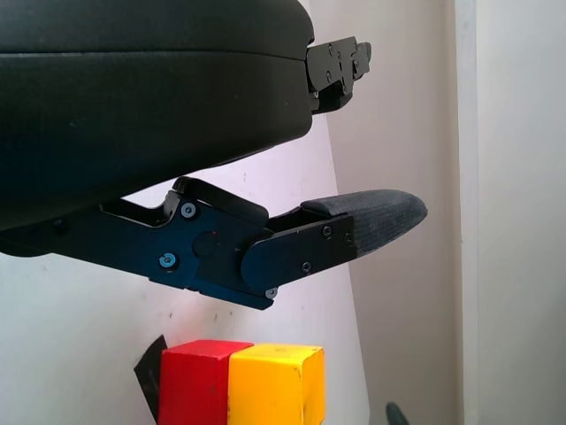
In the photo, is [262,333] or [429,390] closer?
[262,333]

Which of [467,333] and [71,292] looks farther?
[467,333]

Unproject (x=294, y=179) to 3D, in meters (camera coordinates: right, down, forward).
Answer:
(0.011, -0.028, 0.312)

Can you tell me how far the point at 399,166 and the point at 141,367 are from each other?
1.086ft

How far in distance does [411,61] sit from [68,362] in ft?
1.253

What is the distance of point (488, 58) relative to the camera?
0.354 m

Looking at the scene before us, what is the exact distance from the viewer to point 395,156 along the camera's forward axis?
1.290 feet

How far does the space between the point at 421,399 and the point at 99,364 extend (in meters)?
0.462

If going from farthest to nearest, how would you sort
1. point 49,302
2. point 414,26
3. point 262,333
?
point 414,26 → point 262,333 → point 49,302

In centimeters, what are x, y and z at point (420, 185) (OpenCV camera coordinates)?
(15.7, -2.9, 39.3)

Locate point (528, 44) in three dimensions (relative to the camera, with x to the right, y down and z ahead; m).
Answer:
(0.246, -0.166, 0.344)

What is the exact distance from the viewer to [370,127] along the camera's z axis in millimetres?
395

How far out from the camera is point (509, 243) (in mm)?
397

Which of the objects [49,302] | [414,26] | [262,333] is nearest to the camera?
[49,302]

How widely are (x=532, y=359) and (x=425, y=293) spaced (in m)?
0.151

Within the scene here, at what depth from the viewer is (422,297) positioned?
43.1 centimetres

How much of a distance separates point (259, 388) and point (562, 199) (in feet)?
1.279

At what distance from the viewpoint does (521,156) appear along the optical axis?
1.215 feet

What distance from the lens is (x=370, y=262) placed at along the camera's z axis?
17.33 inches

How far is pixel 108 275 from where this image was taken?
0.495 ft

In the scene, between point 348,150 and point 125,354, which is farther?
point 348,150

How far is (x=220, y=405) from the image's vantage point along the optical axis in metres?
0.158

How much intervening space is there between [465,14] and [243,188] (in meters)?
0.258
